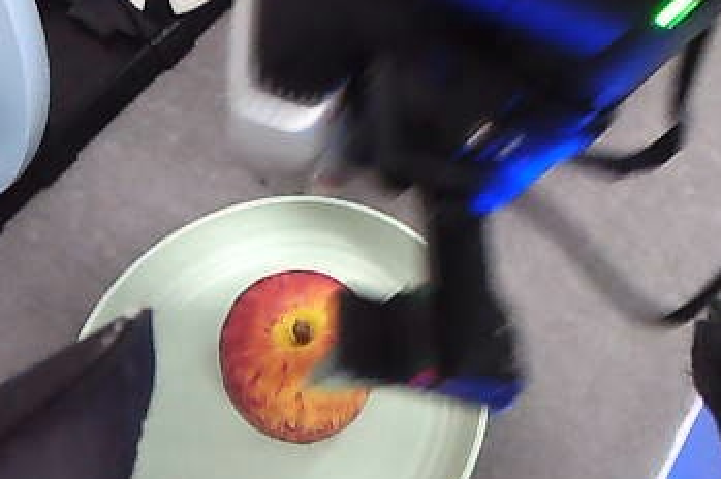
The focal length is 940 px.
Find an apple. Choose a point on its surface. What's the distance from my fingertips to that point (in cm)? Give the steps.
Where the fingertips would meet: pixel (427, 335), depth: about 13.3 cm
Apple: pixel (281, 321), depth: about 41.1 cm
Ahead = object depth - fingertip depth = 41.1 - 13.3 = 27.8 cm
Right of the fingertips: about -6.4 cm
Down from the fingertips: about 5.0 cm
Straight-line distance = sqrt(ahead^2 + right^2 + down^2) = sqrt(27.8^2 + (-6.4)^2 + 5.0^2) = 29.0 cm
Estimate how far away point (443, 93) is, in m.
0.225
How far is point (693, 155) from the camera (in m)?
0.524
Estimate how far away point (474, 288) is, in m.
0.260
